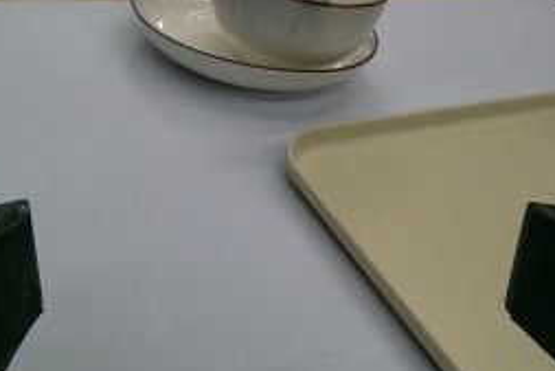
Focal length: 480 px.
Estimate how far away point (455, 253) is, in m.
0.235
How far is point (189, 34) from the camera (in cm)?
35.5
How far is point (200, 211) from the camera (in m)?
0.232
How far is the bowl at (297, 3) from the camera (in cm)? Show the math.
Real span: about 10.1 cm
Edge pixels: (213, 5), (382, 5)
Apparent span = 382 - 213 = 169 px
Distance = focal length * real span / apparent span = 480 * 10.1 / 169 = 28.7 cm
